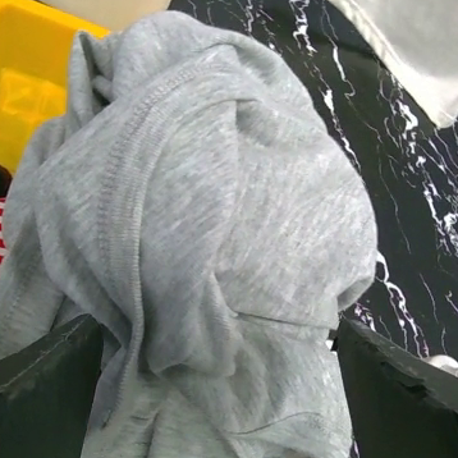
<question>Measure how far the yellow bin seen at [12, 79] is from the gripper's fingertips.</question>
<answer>12.7 in</answer>
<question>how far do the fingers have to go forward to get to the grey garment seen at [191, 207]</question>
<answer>0.9 in</answer>
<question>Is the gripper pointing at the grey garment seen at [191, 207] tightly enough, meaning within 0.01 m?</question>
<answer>Nope</answer>
